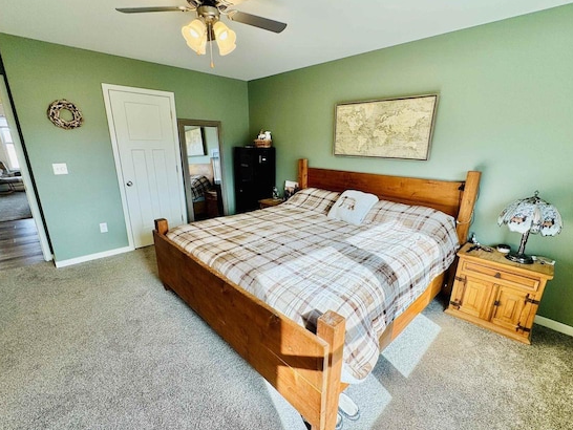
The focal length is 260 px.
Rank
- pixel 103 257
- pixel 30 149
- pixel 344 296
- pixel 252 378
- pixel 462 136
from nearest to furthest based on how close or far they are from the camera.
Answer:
1. pixel 344 296
2. pixel 252 378
3. pixel 462 136
4. pixel 30 149
5. pixel 103 257

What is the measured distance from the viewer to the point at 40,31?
2620mm

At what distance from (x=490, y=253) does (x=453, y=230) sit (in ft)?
1.16

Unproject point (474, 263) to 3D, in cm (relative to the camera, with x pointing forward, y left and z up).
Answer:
(212, -157, -41)

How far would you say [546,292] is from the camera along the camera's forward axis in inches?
83.6

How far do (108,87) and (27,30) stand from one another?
2.53 ft

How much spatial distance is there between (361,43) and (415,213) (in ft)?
6.04

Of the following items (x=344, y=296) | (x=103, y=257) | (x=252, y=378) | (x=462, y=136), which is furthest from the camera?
(x=103, y=257)

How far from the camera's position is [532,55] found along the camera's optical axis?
205cm

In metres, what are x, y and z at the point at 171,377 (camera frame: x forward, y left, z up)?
(1.68, 0.74, -1.06)

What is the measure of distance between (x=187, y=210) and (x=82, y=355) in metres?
2.65

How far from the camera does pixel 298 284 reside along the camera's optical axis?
1518mm

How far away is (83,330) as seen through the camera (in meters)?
2.12

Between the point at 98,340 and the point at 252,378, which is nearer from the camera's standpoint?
the point at 252,378

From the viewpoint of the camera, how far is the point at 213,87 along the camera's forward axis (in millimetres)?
4182

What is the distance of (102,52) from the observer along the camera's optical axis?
3201 millimetres

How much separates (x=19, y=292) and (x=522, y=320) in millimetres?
4539

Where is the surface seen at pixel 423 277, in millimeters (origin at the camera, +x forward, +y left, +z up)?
(1939, -1042, -477)

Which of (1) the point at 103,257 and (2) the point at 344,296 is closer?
(2) the point at 344,296

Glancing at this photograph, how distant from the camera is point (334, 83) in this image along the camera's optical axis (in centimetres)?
336

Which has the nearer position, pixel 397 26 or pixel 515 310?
pixel 515 310

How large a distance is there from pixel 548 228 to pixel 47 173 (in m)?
4.76

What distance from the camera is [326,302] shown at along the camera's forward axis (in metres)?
1.36
